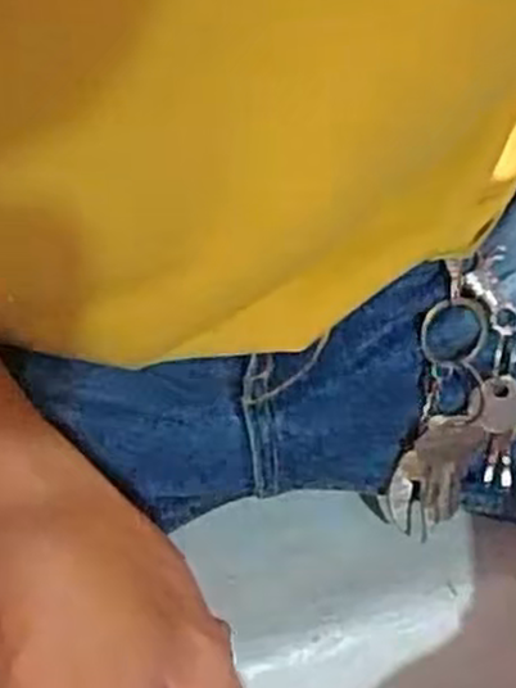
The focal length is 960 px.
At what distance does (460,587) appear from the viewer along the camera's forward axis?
0.428 metres

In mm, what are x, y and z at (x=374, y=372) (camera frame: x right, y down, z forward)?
(47, 11, 393)

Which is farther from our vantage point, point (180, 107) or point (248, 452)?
point (248, 452)

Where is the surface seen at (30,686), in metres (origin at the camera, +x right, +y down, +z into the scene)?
(-0.060, 0.090, 0.263)

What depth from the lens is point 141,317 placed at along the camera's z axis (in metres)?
0.297

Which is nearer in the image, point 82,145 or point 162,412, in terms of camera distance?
point 82,145

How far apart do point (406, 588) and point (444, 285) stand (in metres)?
0.135

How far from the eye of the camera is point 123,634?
26.7 centimetres

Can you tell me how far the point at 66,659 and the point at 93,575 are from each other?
0.077ft

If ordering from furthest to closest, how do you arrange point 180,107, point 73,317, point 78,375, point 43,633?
point 78,375 → point 73,317 → point 43,633 → point 180,107

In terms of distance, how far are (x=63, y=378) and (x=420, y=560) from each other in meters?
0.180

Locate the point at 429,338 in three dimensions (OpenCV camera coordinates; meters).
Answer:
(0.070, -0.003, 0.393)

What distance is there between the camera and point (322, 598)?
42.4 centimetres

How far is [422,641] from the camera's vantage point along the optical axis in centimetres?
42.0

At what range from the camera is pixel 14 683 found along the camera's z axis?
0.267 metres

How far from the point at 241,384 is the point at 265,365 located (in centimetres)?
1.3

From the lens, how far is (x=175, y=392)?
38.0 centimetres

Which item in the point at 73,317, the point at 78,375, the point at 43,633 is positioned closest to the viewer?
the point at 43,633

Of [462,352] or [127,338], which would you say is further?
[462,352]

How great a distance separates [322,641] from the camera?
1.359 ft

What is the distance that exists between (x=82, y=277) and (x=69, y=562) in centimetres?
8.0

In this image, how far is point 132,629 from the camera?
27.0 centimetres

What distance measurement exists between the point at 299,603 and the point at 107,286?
200 mm
